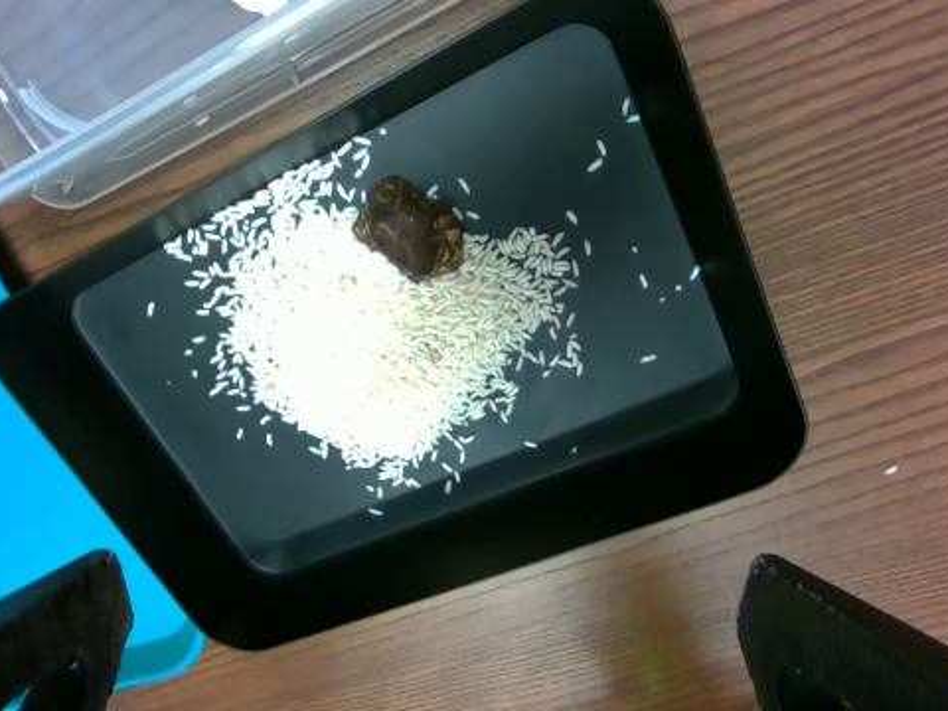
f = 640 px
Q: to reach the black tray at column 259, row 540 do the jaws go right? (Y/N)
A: N.
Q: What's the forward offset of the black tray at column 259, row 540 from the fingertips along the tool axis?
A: Roughly 18.1 cm.
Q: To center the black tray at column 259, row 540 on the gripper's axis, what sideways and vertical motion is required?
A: Left by 8.7 cm, down by 14.8 cm.
